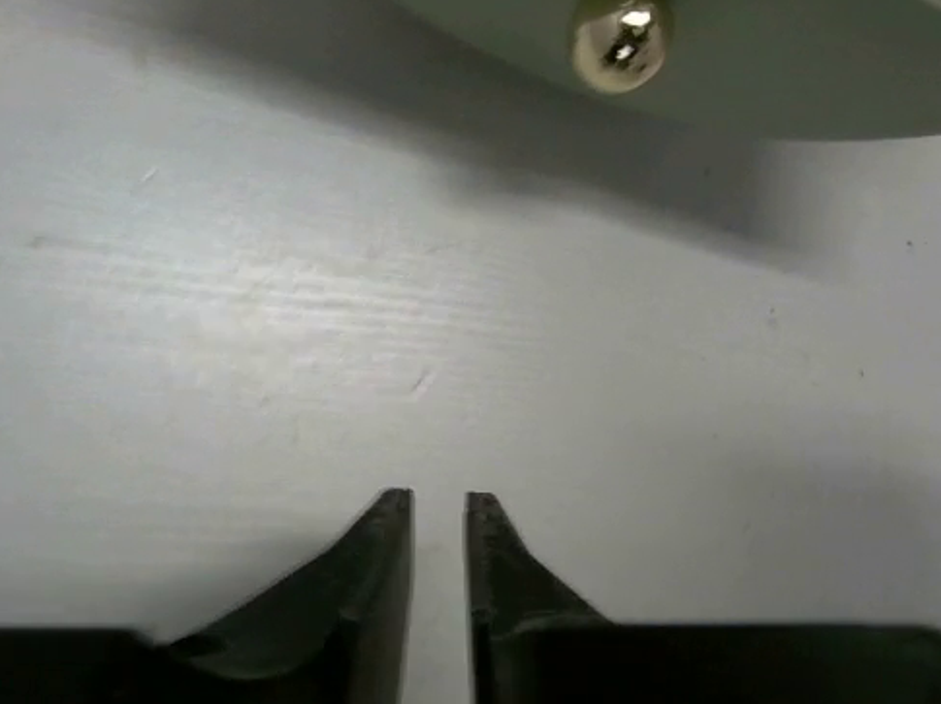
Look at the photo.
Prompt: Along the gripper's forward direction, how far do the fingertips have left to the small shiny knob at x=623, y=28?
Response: Approx. 0.085 metres.

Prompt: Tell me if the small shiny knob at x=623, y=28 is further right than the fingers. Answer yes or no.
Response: yes

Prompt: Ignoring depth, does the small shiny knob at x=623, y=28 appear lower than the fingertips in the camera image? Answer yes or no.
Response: No.

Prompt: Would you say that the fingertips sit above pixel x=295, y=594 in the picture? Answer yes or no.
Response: Yes.

